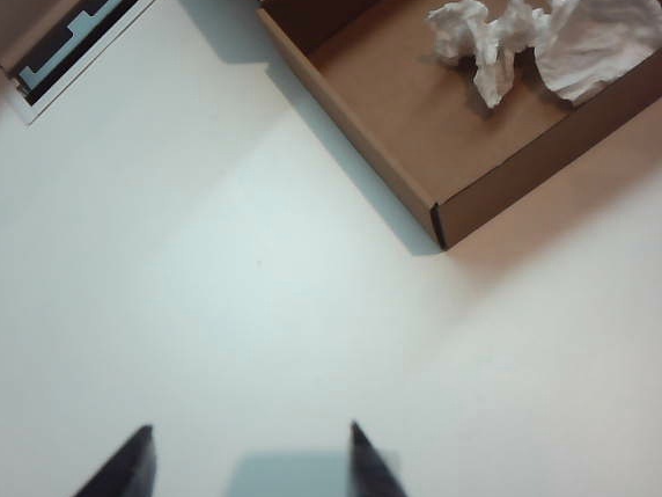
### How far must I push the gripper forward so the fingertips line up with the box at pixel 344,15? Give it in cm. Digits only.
33.9

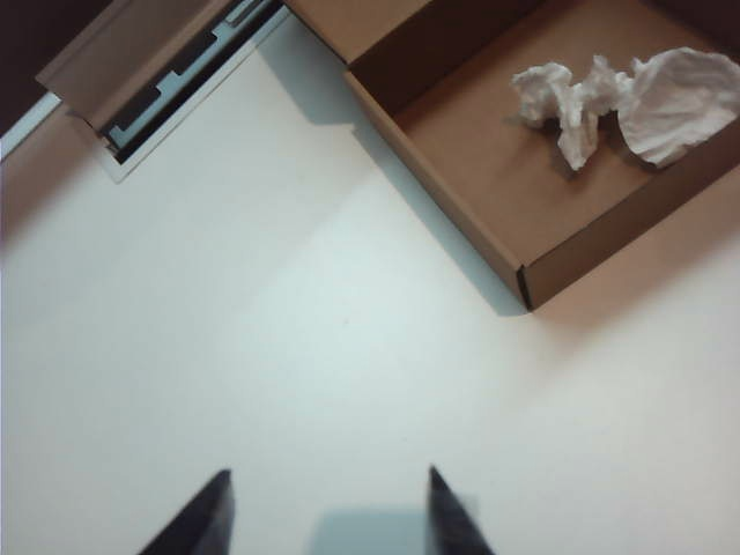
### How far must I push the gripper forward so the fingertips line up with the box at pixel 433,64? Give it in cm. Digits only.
33.6

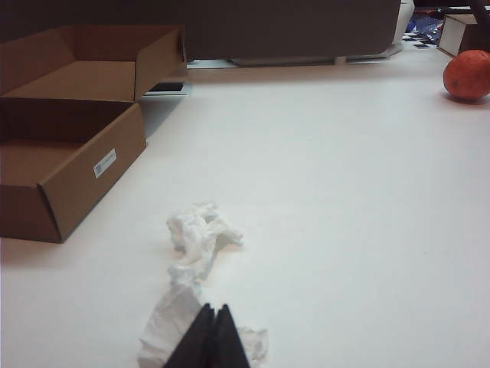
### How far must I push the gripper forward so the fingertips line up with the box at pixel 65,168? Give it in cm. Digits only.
20.0

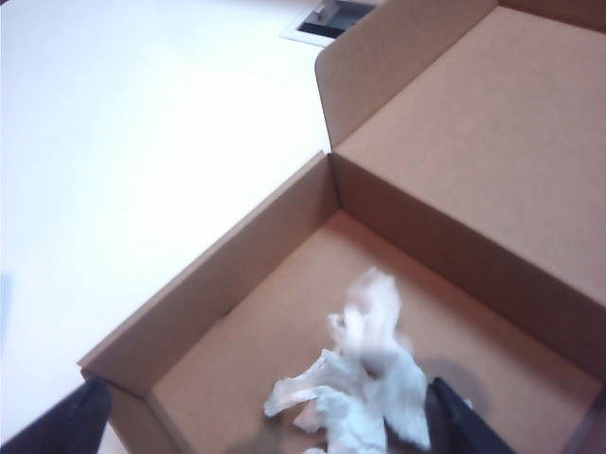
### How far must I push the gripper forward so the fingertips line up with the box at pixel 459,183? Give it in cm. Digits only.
15.1

